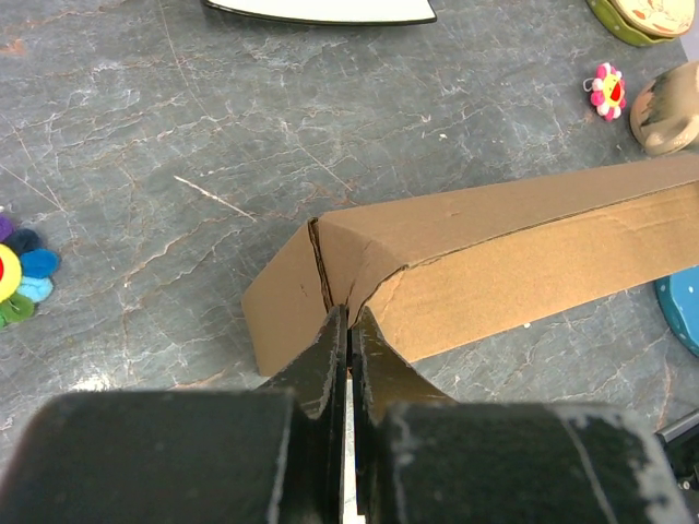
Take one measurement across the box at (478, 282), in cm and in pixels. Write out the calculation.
Physical size ≈ 6.8 cm
Edge pixels: (463, 190), (487, 336)
Size in pixels = √((487 - 463)² + (336 - 190)²) = 148 px
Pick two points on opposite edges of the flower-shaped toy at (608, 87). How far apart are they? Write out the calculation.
Physical size ≈ 6.9 cm
Edge pixels: (608, 62), (608, 120)
Size in pixels = 120 - 62 = 58 px
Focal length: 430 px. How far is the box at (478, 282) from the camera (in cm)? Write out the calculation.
Depth = focal length · physical size / size in pixels = 430 · 6.8 / 148 = 19.8 cm
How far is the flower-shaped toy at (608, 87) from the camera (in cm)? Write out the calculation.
Depth = focal length · physical size / size in pixels = 430 · 6.9 / 58 = 51.2 cm
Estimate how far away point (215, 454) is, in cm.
3.1
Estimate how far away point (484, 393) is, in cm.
38.2
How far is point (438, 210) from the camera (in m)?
0.171
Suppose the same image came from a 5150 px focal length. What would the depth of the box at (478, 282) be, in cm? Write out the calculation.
Depth = focal length · physical size / size in pixels = 5150 · 6.8 / 148 = 236.6 cm
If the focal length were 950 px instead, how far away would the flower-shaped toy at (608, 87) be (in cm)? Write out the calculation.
Depth = focal length · physical size / size in pixels = 950 · 6.9 / 58 = 113.0 cm
